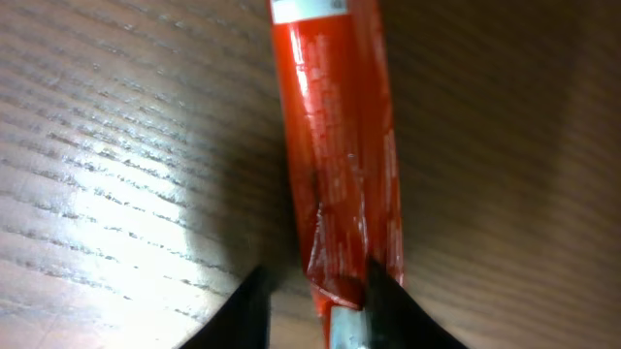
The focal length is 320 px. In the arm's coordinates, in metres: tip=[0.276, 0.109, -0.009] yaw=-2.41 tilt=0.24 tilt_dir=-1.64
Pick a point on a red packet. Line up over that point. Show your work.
Red packet: at (326, 30)
Where the gripper would land: (307, 288)
Error right in the image ≈ 0.003 m
Error up in the image ≈ 0.071 m
Image right, in the arm's axes = (cos(yaw), sin(yaw)) = (cos(-2.41), sin(-2.41)) = (-0.744, -0.668)
Image up, in the arm's axes = (-sin(yaw), cos(yaw)) = (0.668, -0.744)
Move = error right × image right + error up × image up = 0.003 × (-0.744, -0.668) + 0.071 × (0.668, -0.744) = (0.045, -0.055) m
Target = tip + move = (0.276, 0.109) + (0.045, -0.055) = (0.321, 0.054) m
Length of the move = √(0.045² + (-0.055)²) = 0.071 m
Lined up to begin with (within 0.02 m)? 0.071 ≥ 0.02, so no
